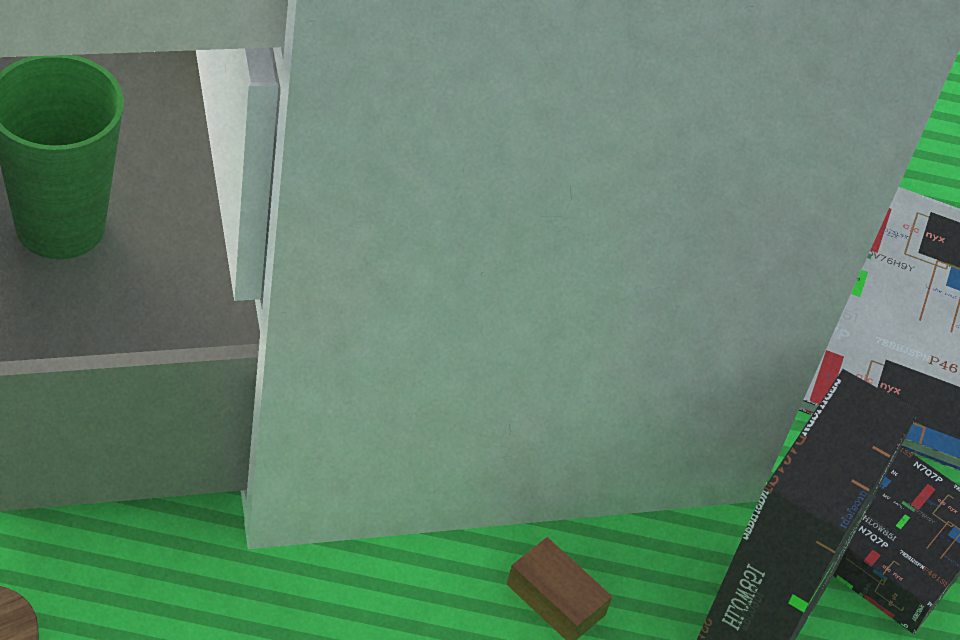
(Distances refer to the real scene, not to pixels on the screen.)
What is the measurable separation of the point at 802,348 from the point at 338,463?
0.23 m

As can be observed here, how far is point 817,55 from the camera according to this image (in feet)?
2.63

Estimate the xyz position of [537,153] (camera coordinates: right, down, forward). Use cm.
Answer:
(2.4, -6.9, 81.7)

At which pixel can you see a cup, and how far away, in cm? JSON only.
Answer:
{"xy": [59, 176], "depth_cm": 102.9}

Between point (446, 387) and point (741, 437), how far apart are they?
0.580 feet

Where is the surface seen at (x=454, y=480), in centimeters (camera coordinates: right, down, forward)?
(-1.3, 8.1, 100.2)

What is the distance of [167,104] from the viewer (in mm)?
1177

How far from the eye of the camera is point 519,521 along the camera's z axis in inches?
41.19

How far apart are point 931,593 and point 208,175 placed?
18.43 inches

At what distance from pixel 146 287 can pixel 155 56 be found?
18.2 cm

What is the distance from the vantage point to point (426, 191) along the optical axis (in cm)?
82.2

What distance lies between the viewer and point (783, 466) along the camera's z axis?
2.924 feet

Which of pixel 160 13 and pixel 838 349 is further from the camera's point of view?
pixel 838 349

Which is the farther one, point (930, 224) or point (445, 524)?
point (930, 224)

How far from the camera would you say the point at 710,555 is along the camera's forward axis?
41.43 inches

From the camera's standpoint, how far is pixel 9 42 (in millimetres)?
747

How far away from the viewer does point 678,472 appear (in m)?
1.04

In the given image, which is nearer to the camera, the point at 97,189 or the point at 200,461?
the point at 200,461
